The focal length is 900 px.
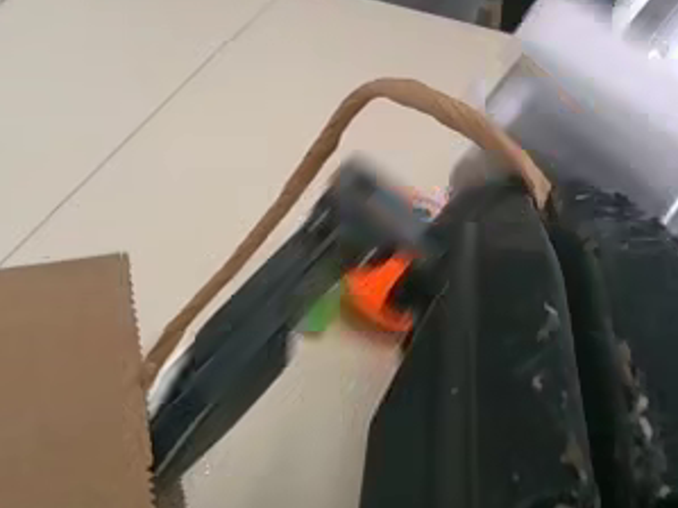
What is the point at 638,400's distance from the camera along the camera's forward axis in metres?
0.060

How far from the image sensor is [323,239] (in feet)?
0.492

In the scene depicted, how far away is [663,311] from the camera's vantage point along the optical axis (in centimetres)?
6.5

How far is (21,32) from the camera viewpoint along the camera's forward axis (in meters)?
0.548

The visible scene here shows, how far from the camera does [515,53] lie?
13.3cm

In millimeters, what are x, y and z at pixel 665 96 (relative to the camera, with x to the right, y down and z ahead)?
(47, -22, 122)

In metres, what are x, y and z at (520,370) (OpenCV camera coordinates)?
(0.013, 0.008, 0.062)

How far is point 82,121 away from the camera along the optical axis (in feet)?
1.589

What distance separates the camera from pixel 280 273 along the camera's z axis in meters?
0.151

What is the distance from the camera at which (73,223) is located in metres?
0.420

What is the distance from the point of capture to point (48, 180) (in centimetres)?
44.3

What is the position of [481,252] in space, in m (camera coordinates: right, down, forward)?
(0.012, 0.000, 0.073)
